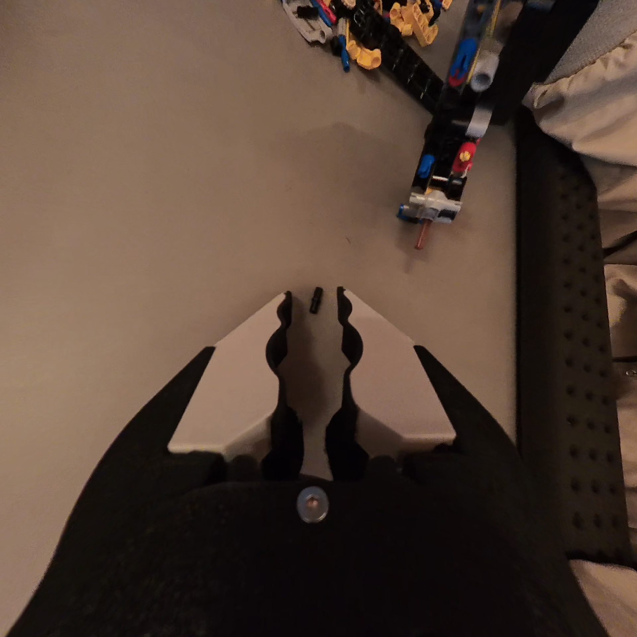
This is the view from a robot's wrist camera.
What's the depth of pixel (634, 334) in this frame?

around 28.5 cm

hey which is further back, pixel (254, 110) or pixel (509, 193)

pixel (509, 193)

Find the distance between pixel (83, 328) and the camera.

around 12.5 cm

In this picture, how far from the camera is pixel (580, 376)?

around 20.7 cm

how far away is pixel (566, 224) from the camera in this shot

around 23.7 cm

Taking 30 cm as the threshold, is pixel (78, 241) beyond it from the camera? (yes/no)

no

Estimate, in the real 3D scene, the distance from pixel (566, 224) to pixel (509, 193).

around 5.5 cm

